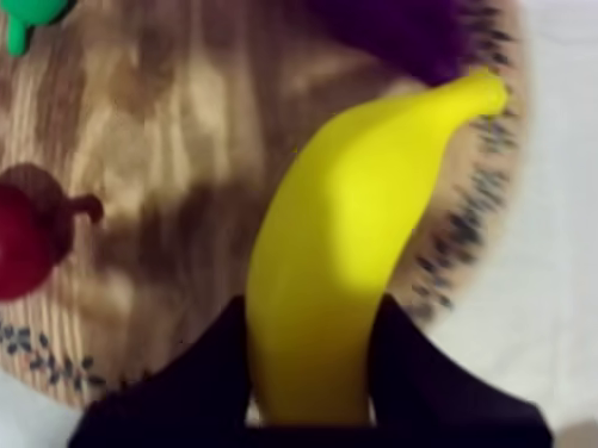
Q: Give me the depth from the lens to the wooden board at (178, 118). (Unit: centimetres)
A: 17.9 cm from the camera.
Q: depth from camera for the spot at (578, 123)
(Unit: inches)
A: Its depth is about 8.0 in.
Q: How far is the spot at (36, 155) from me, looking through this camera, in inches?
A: 6.8 in from the camera.
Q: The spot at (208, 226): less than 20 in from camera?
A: yes
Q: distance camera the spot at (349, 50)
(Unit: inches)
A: Looks like 7.1 in.
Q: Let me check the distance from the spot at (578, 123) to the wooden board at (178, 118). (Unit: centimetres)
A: The distance is about 19.4 cm.
